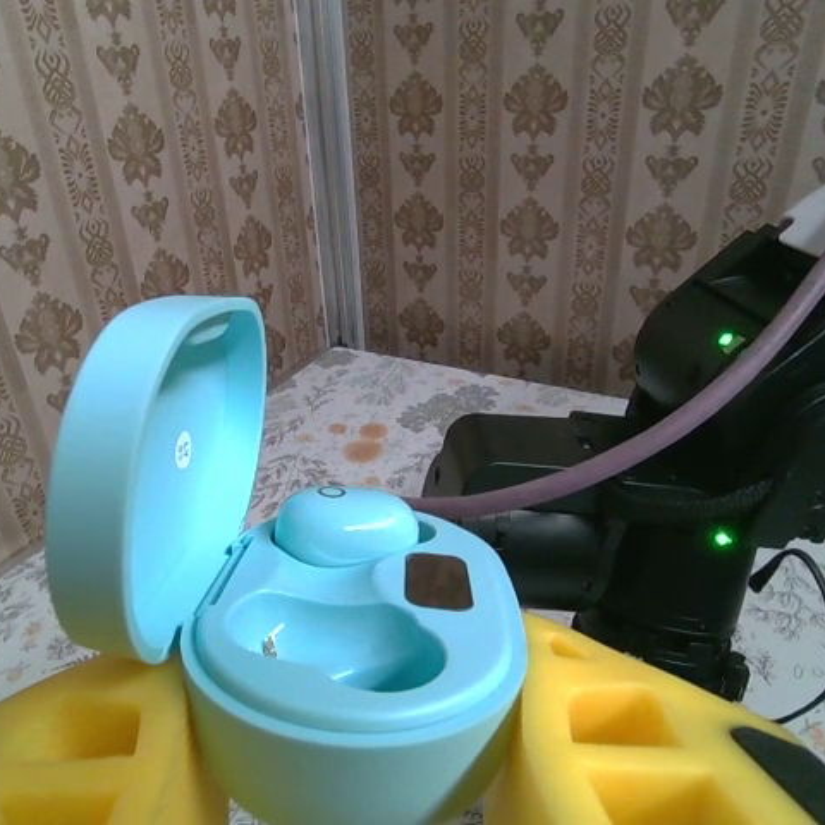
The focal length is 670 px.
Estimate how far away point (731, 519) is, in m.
0.220
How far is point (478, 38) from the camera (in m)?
0.702
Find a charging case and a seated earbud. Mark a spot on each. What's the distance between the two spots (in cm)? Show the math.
Charging case: at (351, 690), depth ≈ 6.3 cm
Seated earbud: at (337, 521), depth ≈ 9.2 cm
Offset across the image ≈ 1.1 cm
Depth offset = 9.2 − 6.3 = 2.9 cm
Total distance = √(offset across the image² + depth offset²) = √(1.1² + 2.9²) = 3.1 cm
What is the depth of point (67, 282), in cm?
59.7
